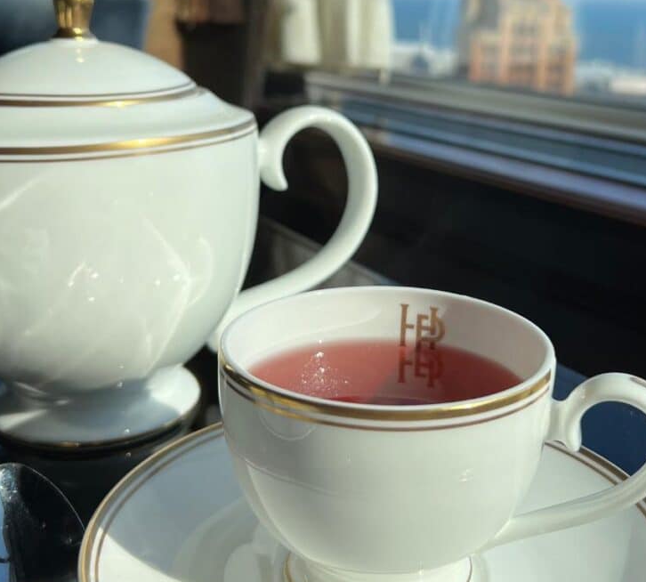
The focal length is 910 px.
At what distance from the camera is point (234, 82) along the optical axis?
1888mm

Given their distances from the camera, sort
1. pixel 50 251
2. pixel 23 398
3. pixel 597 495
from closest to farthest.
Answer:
1. pixel 597 495
2. pixel 50 251
3. pixel 23 398

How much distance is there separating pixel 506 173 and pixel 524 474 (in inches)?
26.4

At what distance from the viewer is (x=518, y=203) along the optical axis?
0.91 metres

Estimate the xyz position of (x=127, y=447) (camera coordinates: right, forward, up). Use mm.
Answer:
(-95, 444, -76)

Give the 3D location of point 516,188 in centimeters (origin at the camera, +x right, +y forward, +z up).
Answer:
(19, 90, 10)

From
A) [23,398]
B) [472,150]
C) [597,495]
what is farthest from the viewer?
[472,150]

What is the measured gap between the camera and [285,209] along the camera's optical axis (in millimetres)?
1301

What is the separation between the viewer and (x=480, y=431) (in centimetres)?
26

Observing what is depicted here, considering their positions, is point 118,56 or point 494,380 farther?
point 118,56

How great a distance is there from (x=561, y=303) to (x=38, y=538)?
0.65 meters

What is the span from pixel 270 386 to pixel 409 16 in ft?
4.71

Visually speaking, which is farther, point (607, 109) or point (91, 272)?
point (607, 109)

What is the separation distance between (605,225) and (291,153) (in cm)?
62

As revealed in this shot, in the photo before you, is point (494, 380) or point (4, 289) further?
point (4, 289)

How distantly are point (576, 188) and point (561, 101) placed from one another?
17.6 inches

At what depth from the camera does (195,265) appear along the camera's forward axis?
409 millimetres

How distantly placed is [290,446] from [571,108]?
3.45ft

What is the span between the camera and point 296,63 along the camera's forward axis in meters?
1.66

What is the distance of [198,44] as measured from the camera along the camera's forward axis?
1.94 metres

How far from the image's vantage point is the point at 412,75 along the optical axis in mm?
1600

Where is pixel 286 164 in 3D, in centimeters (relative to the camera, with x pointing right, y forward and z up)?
(-5, 132, 18)

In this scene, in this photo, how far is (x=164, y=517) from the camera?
0.35 meters
